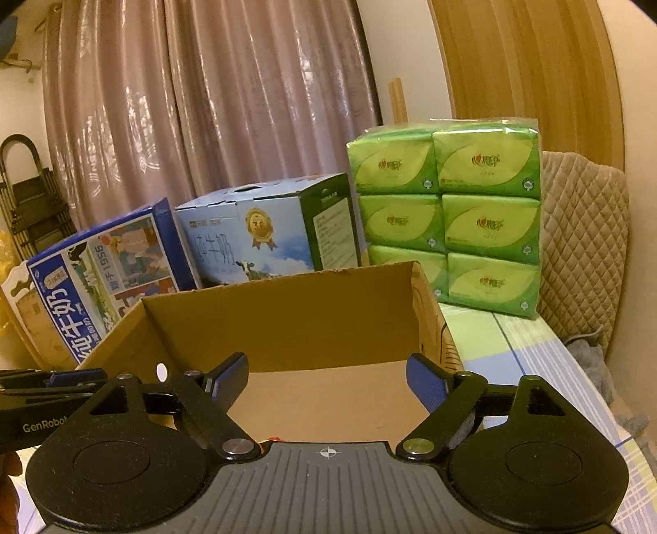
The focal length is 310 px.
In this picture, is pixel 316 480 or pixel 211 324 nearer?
pixel 316 480

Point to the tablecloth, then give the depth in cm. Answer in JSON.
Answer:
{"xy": [513, 341], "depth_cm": 32.9}

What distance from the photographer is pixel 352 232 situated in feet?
1.465

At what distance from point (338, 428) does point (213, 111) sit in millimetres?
1322

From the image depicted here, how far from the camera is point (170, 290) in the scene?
42.2 cm

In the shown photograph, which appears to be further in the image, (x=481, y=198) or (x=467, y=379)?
(x=481, y=198)

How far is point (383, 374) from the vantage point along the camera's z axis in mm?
334

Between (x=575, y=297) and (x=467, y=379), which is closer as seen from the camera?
(x=467, y=379)

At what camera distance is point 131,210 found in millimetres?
1331

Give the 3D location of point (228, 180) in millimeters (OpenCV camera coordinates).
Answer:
(-444, -462, 1257)

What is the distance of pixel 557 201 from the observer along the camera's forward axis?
1.447ft

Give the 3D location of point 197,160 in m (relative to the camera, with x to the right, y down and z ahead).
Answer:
(-0.567, -0.533, 1.164)

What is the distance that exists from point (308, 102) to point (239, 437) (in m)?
1.315

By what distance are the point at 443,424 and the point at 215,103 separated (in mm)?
1423

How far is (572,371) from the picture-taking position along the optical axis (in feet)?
0.846

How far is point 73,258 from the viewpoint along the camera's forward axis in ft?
1.147

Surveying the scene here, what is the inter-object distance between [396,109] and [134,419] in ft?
3.095

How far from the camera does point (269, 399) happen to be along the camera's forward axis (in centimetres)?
33.0
